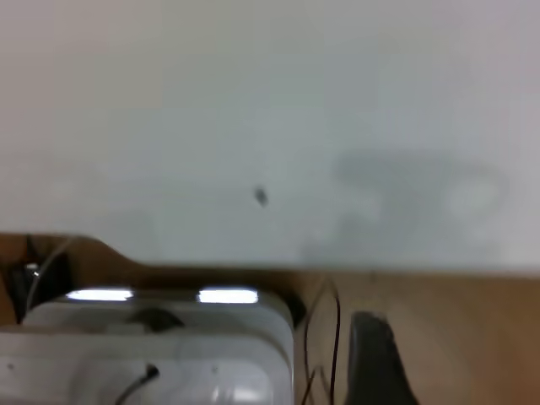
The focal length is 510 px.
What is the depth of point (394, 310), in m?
0.585
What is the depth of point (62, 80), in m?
0.442
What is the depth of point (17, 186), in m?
0.452
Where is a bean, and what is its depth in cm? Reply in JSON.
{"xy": [260, 197], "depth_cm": 43.8}
